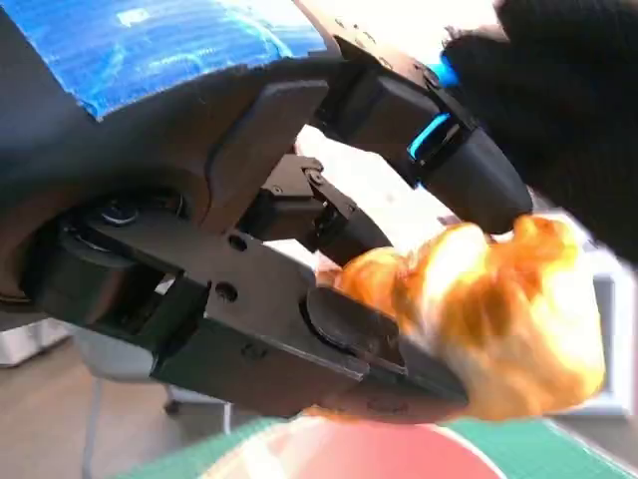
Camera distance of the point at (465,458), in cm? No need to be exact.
26 cm
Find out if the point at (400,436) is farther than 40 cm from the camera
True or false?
false
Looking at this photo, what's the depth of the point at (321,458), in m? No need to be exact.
0.29 m
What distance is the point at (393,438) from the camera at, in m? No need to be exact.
0.29 m
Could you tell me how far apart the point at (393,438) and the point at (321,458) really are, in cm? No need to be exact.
6 cm
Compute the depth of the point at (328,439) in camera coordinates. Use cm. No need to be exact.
30 cm
